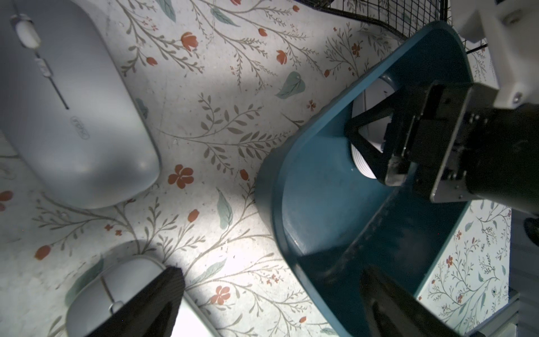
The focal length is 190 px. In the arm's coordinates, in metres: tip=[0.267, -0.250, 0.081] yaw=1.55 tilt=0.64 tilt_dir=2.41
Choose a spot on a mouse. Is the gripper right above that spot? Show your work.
Mouse: pixel (73, 127)
Where the gripper would land: (233, 233)
Gap right in the picture ≈ -0.088 m
Gap up in the picture ≈ 0.070 m
Picture right, in the arm's axes = (cos(yaw), sin(yaw)) = (cos(1.55), sin(1.55)) = (0.021, 1.000)
Picture up, in the arm's axes = (-sin(yaw), cos(yaw)) = (-1.000, 0.021)
Move = gap right · picture right + gap up · picture up = -0.088 · (0.021, 1.000) + 0.070 · (-1.000, 0.021) = (-0.072, -0.087) m
New position = tip + move = (0.267, -0.250) + (-0.072, -0.087) = (0.195, -0.337) m
Length of the move = √((-0.072)² + (-0.087)²) = 0.113 m
Lined up (within 0.02 m)? 0.113 ≥ 0.02, so no
